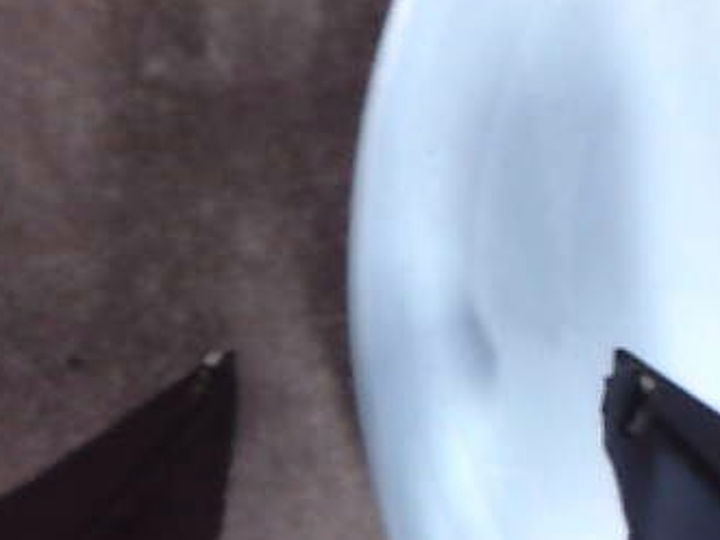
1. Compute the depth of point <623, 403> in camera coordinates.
about 12.3 cm
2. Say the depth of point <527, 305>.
about 14.7 cm
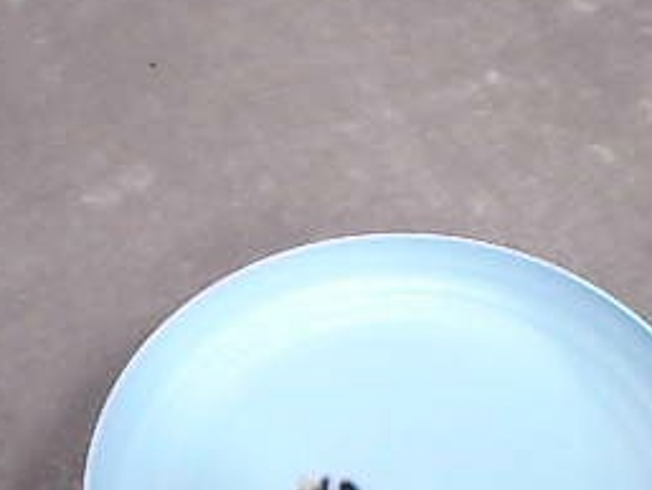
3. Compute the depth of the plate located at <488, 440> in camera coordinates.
about 38.4 cm
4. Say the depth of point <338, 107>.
about 52.0 cm
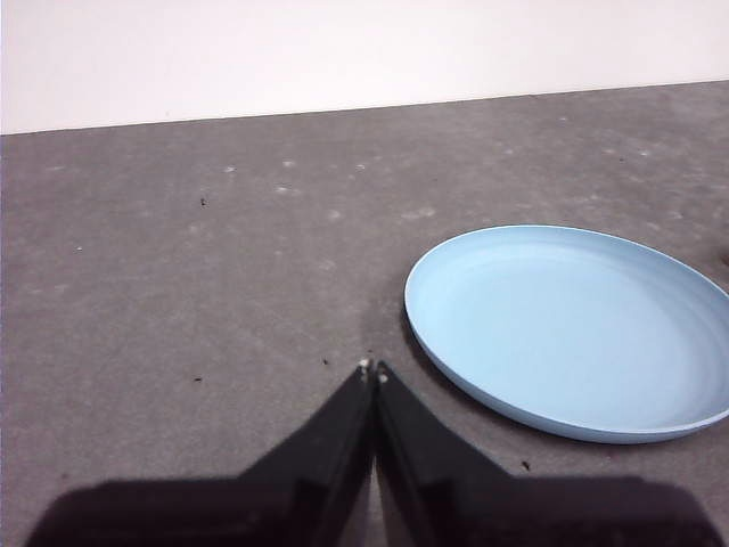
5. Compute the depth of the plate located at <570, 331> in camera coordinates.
about 32.6 cm
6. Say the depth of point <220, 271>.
about 38.8 cm
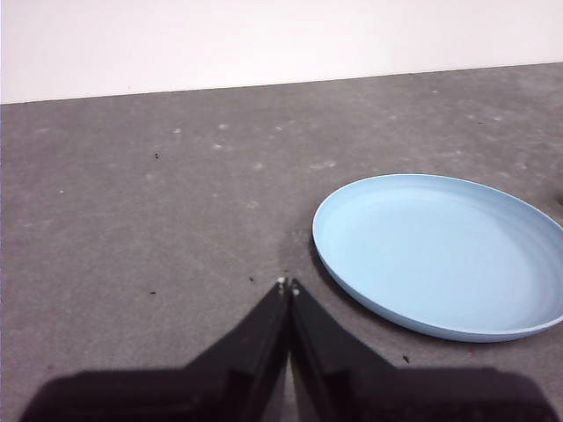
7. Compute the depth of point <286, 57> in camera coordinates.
about 74.6 cm
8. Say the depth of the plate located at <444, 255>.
about 32.6 cm
